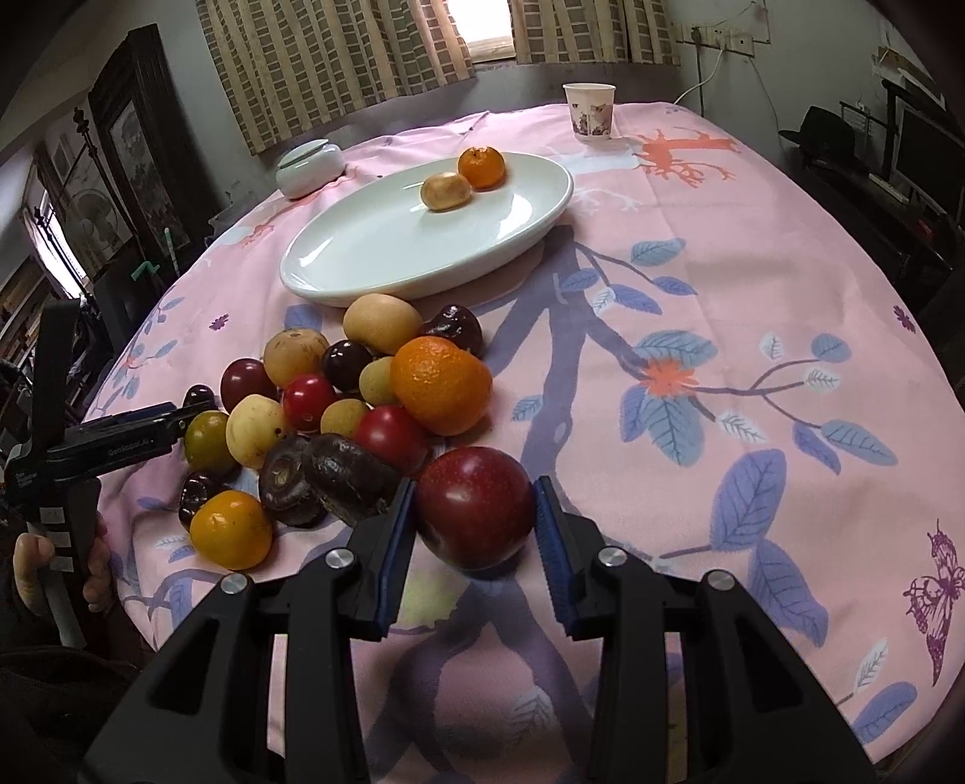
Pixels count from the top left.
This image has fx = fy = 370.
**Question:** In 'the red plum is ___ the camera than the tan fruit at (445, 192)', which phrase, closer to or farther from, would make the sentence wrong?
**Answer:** farther from

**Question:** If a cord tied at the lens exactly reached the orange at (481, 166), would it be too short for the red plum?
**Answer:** no

